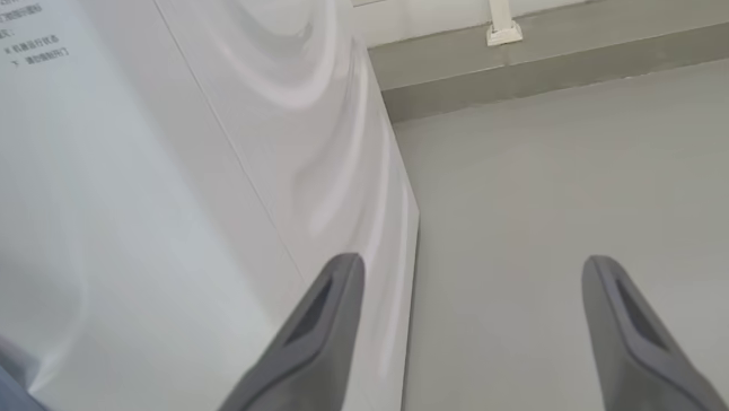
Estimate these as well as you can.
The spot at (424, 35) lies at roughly 126.4 cm from the camera.
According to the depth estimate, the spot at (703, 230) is 64.8 cm from the camera.
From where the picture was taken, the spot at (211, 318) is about 36.9 cm away.
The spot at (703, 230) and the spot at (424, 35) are 80.0 cm apart.
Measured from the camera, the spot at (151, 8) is 30.3 cm away.
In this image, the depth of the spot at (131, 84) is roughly 28.1 cm.
